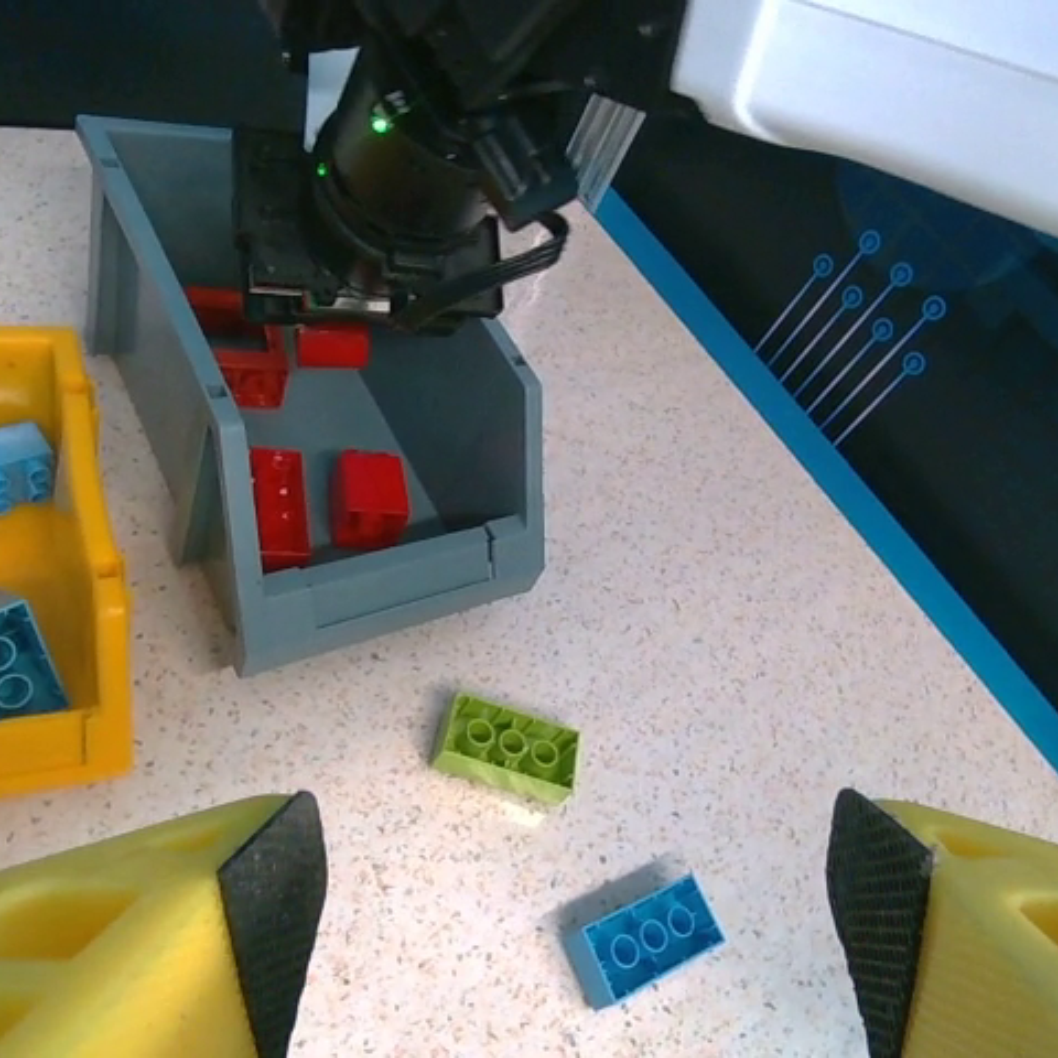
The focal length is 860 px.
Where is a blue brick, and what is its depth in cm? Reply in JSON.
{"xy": [644, 937], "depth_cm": 37.2}
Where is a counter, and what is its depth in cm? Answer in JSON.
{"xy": [787, 664], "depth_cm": 53.0}
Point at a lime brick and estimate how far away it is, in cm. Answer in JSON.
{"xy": [505, 748], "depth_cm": 40.3}
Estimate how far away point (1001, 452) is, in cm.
61.7
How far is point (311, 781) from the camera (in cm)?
36.6
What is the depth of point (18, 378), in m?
0.353
